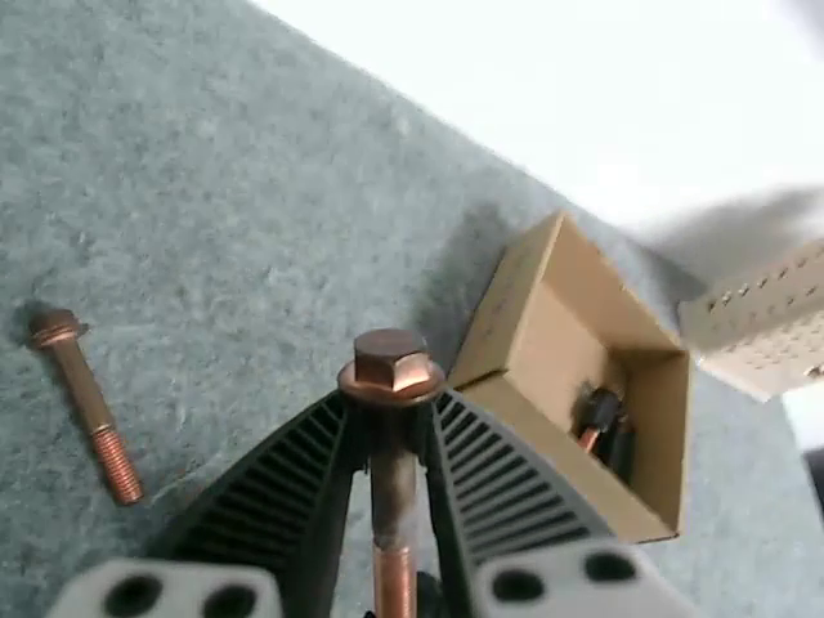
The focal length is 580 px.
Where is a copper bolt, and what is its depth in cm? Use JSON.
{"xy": [56, 328], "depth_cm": 20.8}
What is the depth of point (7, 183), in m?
0.232
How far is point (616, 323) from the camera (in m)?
0.434
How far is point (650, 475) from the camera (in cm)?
37.2
